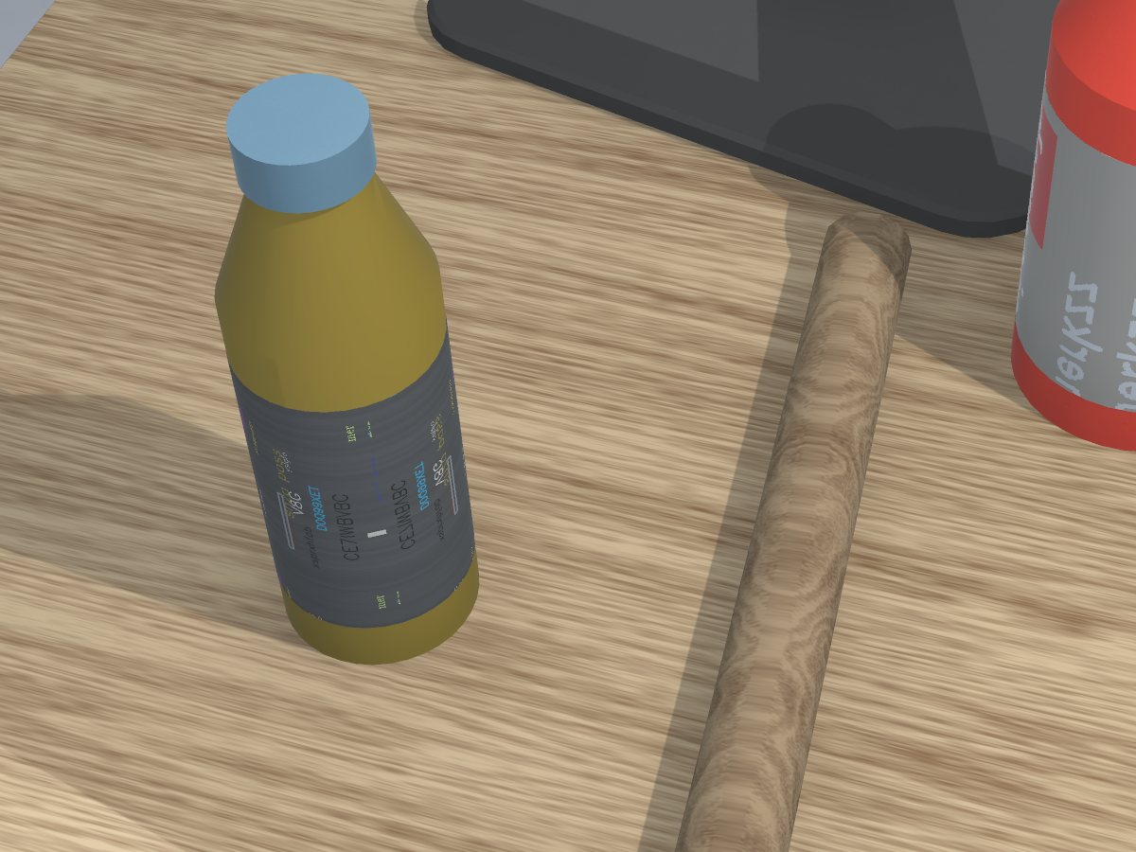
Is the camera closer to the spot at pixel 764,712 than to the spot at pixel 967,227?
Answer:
Yes
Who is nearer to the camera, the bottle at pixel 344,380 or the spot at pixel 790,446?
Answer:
The bottle at pixel 344,380
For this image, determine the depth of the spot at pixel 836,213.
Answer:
About 674 mm
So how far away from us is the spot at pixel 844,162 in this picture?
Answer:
About 674 mm
